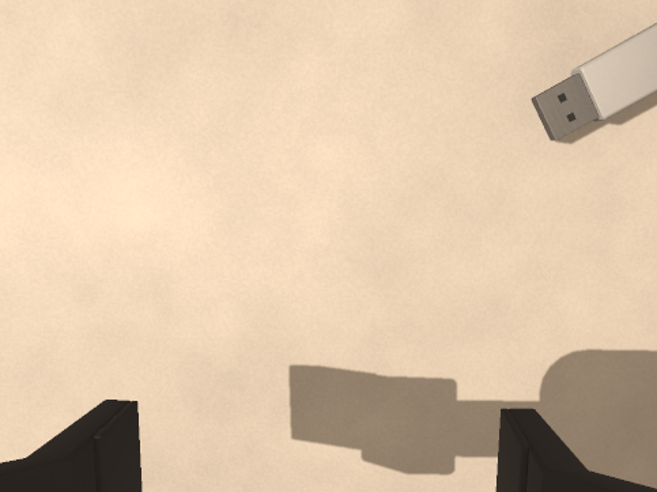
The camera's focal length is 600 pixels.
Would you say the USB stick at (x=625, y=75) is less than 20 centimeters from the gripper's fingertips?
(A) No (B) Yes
(B)
